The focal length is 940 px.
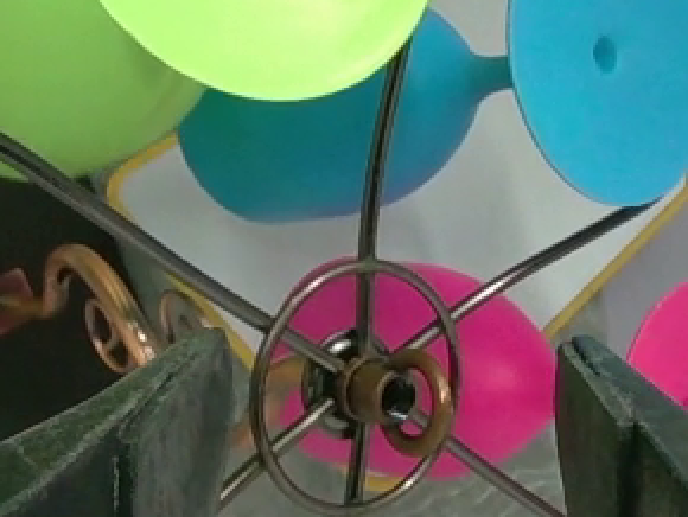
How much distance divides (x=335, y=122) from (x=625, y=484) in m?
0.199

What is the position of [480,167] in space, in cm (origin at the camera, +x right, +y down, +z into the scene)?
(8.0, -5.3, 53.5)

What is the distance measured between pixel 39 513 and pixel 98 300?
246mm

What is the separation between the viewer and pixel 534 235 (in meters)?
0.523

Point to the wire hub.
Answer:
(366, 383)

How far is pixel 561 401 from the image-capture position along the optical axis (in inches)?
5.35

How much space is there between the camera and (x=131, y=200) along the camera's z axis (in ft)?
1.564

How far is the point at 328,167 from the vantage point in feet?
0.957

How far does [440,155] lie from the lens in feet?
0.945

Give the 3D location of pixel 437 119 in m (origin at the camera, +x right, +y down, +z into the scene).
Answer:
(0.028, -0.041, 0.274)

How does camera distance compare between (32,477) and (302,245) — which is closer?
(32,477)

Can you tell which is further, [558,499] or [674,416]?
[558,499]

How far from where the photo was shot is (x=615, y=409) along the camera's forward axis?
106 mm

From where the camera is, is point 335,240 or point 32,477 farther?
point 335,240

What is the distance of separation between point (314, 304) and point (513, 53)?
0.233 feet

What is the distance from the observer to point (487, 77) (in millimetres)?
255

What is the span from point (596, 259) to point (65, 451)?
0.456 meters

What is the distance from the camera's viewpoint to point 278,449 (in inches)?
7.83
